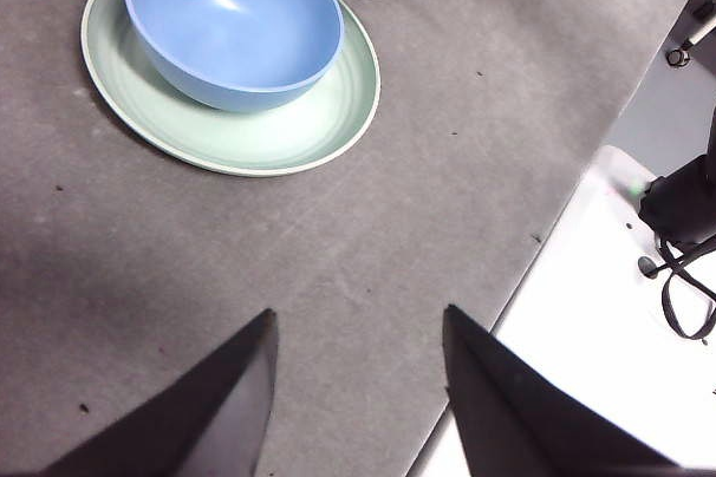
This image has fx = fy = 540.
Report the horizontal and vertical correction that brings the gripper in line with the blue bowl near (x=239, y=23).

0.093 m to the left, 0.050 m up

Where is the green plate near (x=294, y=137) left-right relative to the gripper fingers, and how far?

0.049 m to the left

how far till the fingertips are even with the blue bowl

0.316 m

Does the TCP fall short of the green plate after 0.36 m along its heading? Yes or no?

no

